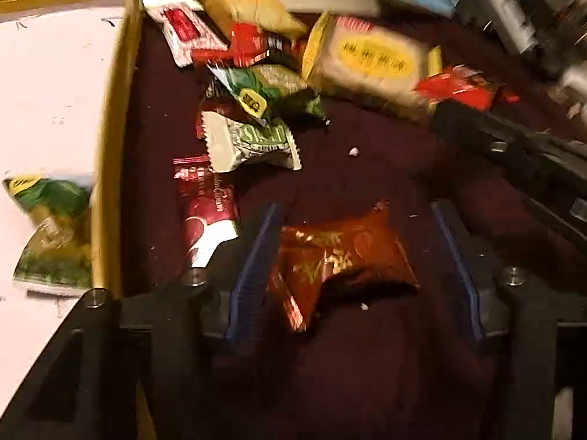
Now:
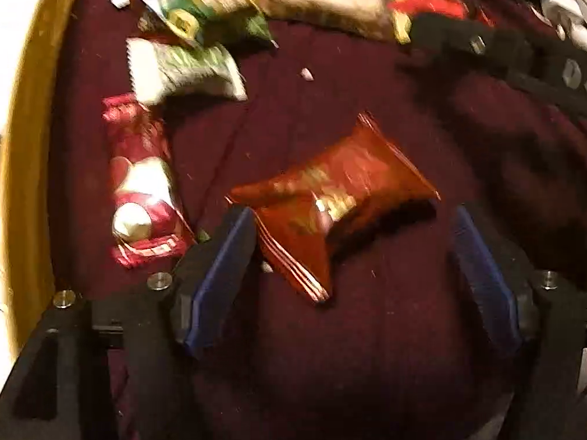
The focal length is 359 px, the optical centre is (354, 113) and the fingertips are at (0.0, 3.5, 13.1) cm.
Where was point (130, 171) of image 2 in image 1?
[205, 231]
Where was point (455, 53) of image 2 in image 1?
[475, 152]
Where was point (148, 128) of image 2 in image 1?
[219, 192]
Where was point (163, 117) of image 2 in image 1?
[232, 183]
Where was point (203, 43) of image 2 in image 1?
[270, 122]
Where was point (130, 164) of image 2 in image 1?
[204, 225]
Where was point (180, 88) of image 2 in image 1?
[248, 160]
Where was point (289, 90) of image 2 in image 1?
[338, 168]
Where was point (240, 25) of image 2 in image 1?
[299, 104]
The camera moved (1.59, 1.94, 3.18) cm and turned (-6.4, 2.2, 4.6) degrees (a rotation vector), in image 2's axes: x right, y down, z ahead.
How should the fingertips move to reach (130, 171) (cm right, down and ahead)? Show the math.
Match in image 1: (205, 231)
Lens distortion: too large to triangulate
Depth by eye ≈ 11.5 cm
Right of the camera ≈ -8.5 cm
Down from the camera ≈ 2.2 cm
From the fingertips = (right, down, depth) - fingertips = (-8.5, 2.2, 11.5) - (0.0, 3.5, 13.1) = (-8.5, -1.3, -1.6) cm
Between the fingers? no
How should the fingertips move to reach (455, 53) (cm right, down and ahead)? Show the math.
Match in image 1: (475, 152)
Lens distortion: too large to triangulate
Depth by eye ≈ 13.9 cm
Right of the camera ≈ 4.1 cm
Down from the camera ≈ -2.4 cm
From the fingertips = (right, down, depth) - fingertips = (4.1, -2.4, 13.9) - (0.0, 3.5, 13.1) = (4.1, -5.9, 0.8) cm
Between the fingers? no
